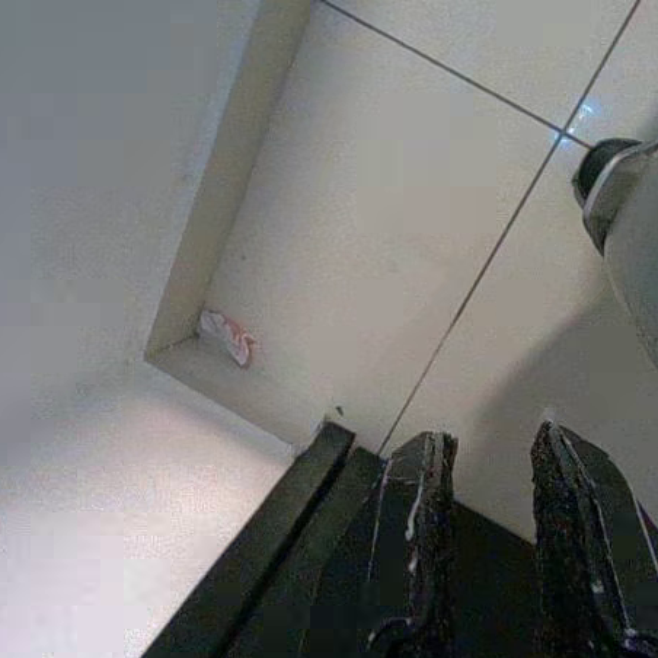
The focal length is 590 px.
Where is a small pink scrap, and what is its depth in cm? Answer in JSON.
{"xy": [226, 334], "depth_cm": 69.2}
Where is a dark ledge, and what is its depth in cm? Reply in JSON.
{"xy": [261, 604], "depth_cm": 44.6}
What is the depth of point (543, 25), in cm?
53.7
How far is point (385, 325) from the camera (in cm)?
65.0
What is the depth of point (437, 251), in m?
0.615
